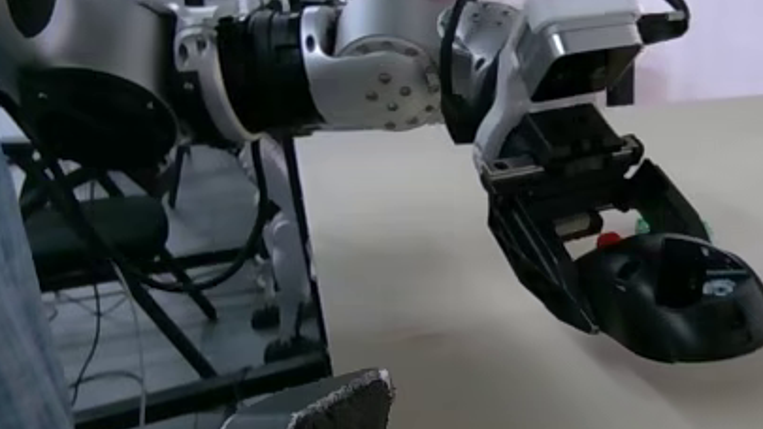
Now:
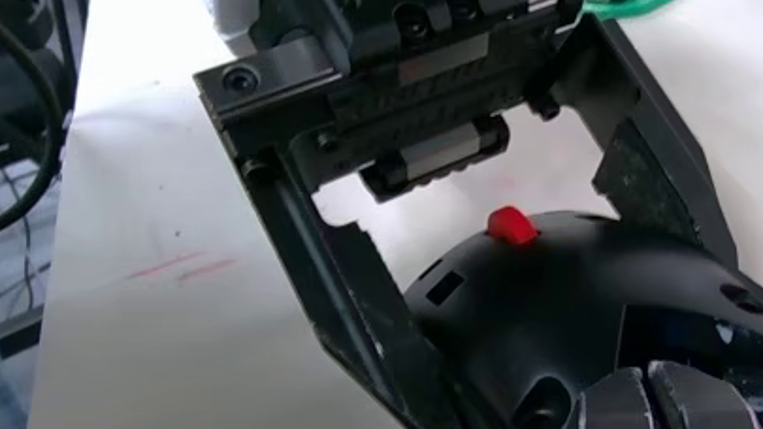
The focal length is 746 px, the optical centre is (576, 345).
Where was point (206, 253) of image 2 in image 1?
[405, 330]
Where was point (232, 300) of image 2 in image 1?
[428, 354]
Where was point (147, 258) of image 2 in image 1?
[366, 329]
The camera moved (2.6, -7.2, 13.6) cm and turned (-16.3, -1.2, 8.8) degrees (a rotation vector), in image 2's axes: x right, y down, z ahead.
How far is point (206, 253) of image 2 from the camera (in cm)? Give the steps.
Same point in image 1: (405, 330)
Lens distortion: small
Without the rotation = (405, 330) rotated by (16.3, 1.2, -8.8) degrees = (397, 139)
Shift in x = 397 - 206 = 191 px
Pixels from centre = 397 - 576 = -179 px
Depth = (focal length · move right - pixels from centre · move ahead) / shift = (746 · 2.6 - (-179) · 13.6) / 191 = (1939.6 - (-2434.4)) / 191 = 4374 / 191 = 22.9 cm
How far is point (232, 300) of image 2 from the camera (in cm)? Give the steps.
Same point in image 1: (428, 354)
Lens distortion: small
Without the rotation = (428, 354) rotated by (16.3, 1.2, -8.8) degrees = (426, 160)
Shift in x = 426 - 232 = 194 px
Pixels from centre = 426 - 576 = -150 px
Depth = (focal length · move right - pixels from centre · move ahead) / shift = (746 · 2.6 - (-150) · 13.6) / 194 = (1939.6 - (-2040)) / 194 = 3979.6 / 194 = 20.5 cm
